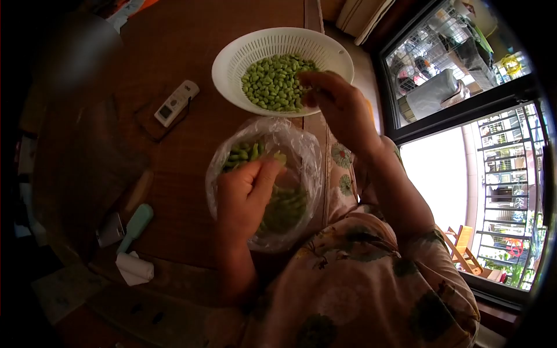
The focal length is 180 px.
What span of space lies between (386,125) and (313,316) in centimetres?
119.4

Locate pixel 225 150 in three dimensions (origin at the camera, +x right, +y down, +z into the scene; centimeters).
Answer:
(-10.1, -6.0, 29.1)

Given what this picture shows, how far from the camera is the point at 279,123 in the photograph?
1.041 ft

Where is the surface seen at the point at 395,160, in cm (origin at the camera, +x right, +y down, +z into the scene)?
(15.7, -3.4, 21.3)

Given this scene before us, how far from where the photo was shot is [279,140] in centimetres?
36.3

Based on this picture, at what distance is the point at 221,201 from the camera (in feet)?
0.655

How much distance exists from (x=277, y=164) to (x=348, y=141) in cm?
9.5

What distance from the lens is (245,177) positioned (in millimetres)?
206

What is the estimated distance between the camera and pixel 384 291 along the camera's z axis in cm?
16.8

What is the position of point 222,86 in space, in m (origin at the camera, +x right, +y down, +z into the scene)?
(-0.110, -0.177, 0.273)

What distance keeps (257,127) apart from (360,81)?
3.347 ft

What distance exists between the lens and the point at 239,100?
28.3cm

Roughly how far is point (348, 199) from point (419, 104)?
3.676 ft

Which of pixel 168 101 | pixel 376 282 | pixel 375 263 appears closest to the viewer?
pixel 376 282

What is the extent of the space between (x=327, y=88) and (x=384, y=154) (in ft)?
0.369

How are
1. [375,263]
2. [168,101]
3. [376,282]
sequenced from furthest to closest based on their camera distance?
[168,101] > [375,263] > [376,282]

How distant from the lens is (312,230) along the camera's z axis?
1.168 feet

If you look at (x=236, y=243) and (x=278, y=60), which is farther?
(x=278, y=60)

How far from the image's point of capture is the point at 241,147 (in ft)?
1.151

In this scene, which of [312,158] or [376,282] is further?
[312,158]

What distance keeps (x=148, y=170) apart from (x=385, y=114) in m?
1.299

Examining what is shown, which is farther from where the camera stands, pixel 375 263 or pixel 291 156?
pixel 291 156

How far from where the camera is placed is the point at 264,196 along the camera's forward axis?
0.213 meters
